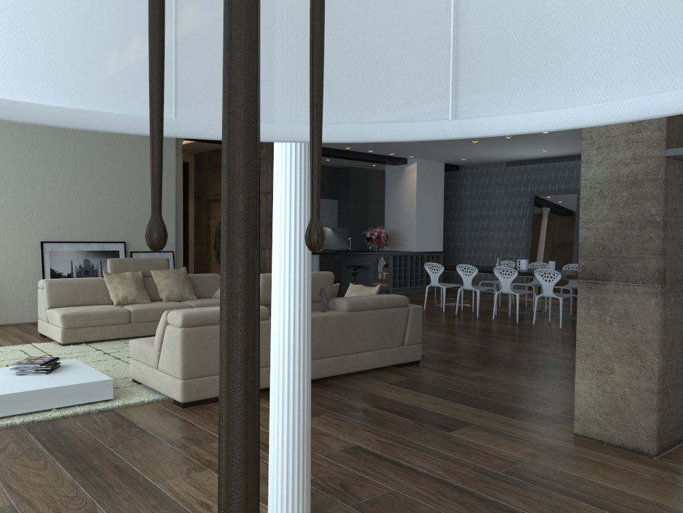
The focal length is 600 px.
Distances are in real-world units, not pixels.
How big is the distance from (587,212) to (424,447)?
5.81ft

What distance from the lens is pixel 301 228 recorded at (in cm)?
260

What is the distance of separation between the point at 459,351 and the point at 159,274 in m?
3.94

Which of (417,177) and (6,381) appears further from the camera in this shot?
(417,177)

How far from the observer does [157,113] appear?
0.80 ft

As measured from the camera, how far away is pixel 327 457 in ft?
11.3

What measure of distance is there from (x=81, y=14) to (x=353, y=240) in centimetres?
1468

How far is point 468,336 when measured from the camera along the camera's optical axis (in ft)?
25.4

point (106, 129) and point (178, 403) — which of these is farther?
point (178, 403)

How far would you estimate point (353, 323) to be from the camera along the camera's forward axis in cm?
538

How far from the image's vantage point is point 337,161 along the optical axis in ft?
46.4

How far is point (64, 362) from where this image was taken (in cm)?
504

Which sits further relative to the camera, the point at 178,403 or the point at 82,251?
the point at 82,251

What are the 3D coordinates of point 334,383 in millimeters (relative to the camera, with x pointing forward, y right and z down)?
(5192, -58, 1089)

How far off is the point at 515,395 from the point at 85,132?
280 inches

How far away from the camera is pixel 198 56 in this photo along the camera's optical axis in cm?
59

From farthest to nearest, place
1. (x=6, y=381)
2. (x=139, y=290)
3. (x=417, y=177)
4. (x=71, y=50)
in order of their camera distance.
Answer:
(x=417, y=177), (x=139, y=290), (x=6, y=381), (x=71, y=50)

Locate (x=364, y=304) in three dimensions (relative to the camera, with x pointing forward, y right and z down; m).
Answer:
(5.46, 0.21, 0.44)

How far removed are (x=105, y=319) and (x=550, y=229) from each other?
9.32 m

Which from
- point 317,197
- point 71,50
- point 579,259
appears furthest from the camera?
point 579,259

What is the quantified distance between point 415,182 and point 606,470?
1046 centimetres

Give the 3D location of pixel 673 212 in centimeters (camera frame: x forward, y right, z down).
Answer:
(352, 194, -26)

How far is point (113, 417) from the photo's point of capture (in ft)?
13.6
